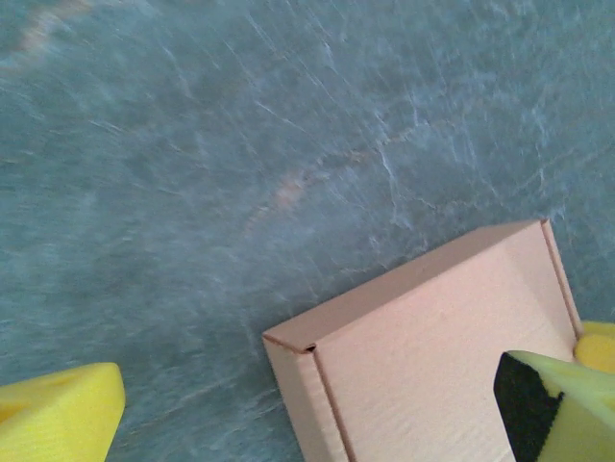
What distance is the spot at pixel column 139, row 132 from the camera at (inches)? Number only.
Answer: 6.0
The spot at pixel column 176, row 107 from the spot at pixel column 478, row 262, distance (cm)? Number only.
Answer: 14.7
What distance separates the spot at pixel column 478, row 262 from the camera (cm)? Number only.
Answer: 16.7
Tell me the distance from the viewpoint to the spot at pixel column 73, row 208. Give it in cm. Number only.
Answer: 13.8
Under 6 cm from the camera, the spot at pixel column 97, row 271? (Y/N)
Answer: N.
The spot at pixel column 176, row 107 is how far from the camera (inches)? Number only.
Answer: 6.3
